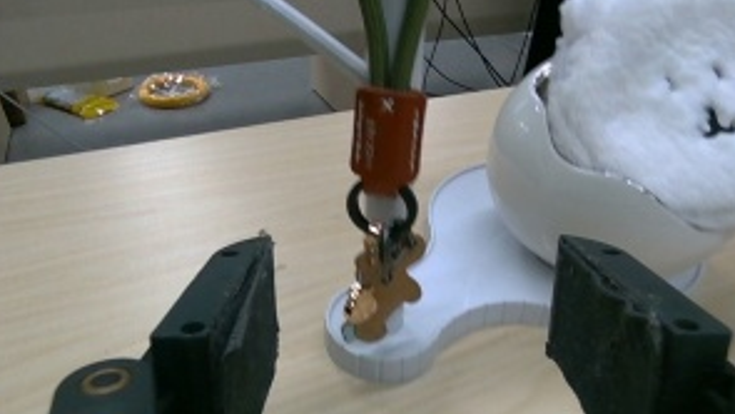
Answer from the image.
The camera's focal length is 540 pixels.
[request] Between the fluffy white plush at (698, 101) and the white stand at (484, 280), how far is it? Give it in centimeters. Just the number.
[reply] 13.6
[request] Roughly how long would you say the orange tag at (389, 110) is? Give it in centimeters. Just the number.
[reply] 3.7
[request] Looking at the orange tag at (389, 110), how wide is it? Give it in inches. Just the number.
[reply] 0.9
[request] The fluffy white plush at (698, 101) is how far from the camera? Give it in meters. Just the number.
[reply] 0.255
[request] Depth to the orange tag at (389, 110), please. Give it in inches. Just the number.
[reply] 7.2
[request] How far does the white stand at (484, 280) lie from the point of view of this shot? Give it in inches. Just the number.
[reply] 11.7
